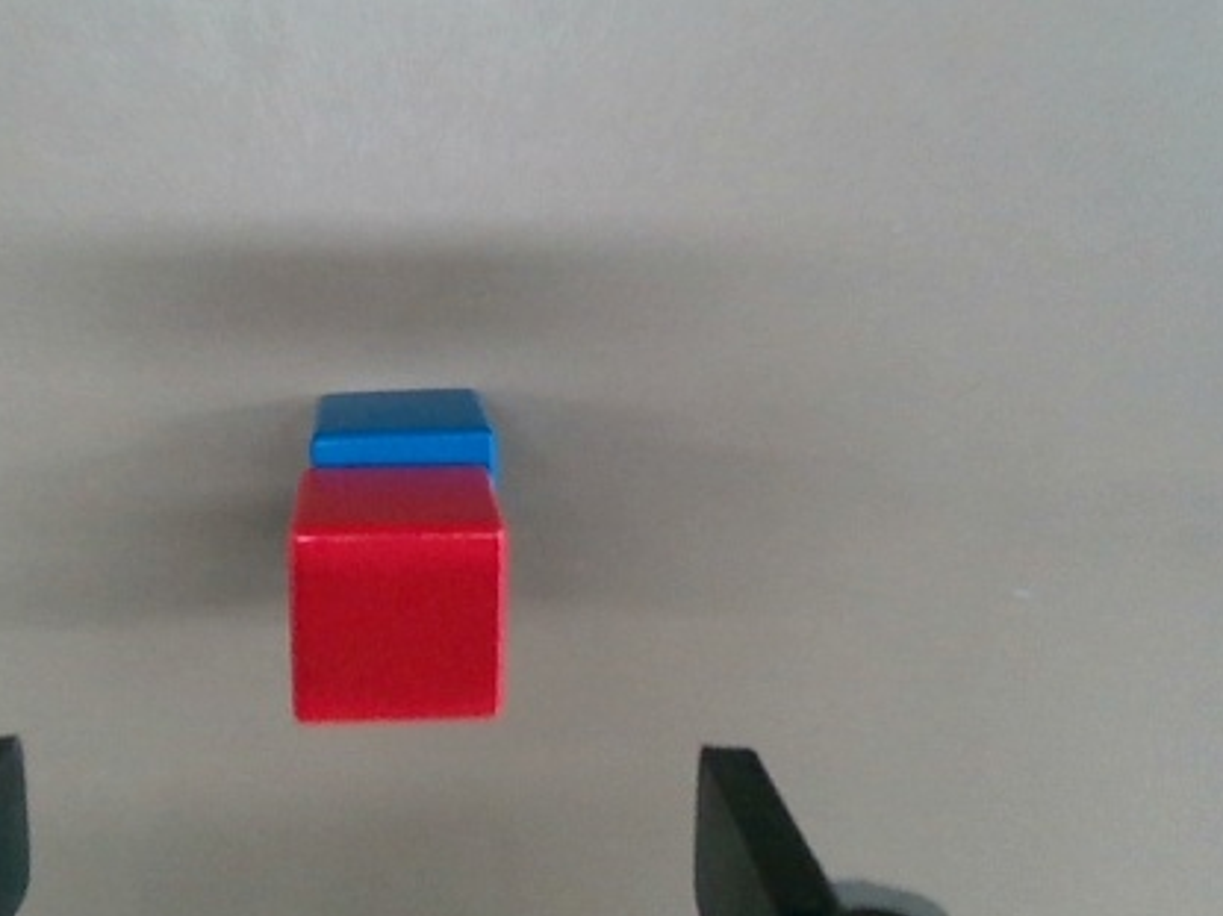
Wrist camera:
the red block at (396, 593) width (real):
48 millimetres
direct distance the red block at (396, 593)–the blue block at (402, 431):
58 millimetres
